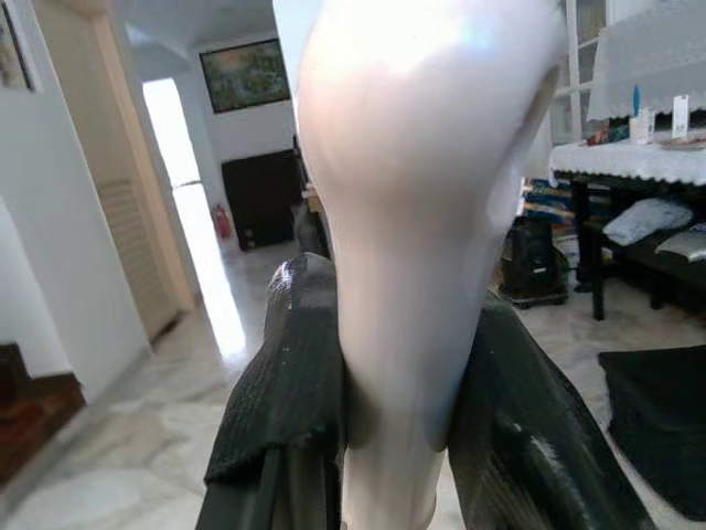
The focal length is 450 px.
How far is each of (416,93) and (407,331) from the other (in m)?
0.03

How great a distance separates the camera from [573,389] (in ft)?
0.23

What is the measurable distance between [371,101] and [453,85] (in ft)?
0.04

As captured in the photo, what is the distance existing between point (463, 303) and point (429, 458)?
37 mm

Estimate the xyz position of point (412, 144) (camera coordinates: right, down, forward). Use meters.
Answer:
(0.008, -0.017, 0.064)

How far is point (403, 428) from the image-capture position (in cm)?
7.2

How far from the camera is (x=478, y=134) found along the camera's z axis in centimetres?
6.6

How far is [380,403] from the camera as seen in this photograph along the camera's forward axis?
69mm

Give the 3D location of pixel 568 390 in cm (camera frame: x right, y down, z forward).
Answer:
(3.2, 1.9, 6.8)

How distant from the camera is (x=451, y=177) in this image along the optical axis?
0.223 feet

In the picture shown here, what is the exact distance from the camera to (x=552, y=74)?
7.0 cm

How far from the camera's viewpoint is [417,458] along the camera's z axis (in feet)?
0.26

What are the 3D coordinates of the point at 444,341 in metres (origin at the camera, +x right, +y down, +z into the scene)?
(0.012, 0.010, 0.061)

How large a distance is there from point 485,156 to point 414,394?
0.04 meters

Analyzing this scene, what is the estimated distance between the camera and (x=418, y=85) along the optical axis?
60 mm

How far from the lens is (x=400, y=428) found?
7.2cm
